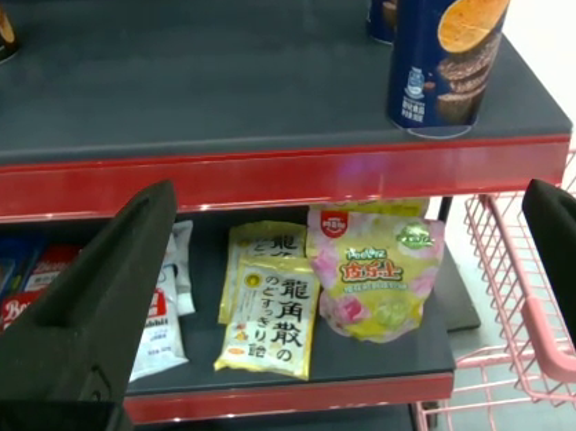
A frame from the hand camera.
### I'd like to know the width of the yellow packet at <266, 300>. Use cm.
11.6 cm

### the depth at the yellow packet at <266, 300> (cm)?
68.1 cm

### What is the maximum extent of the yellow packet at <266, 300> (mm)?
176 mm

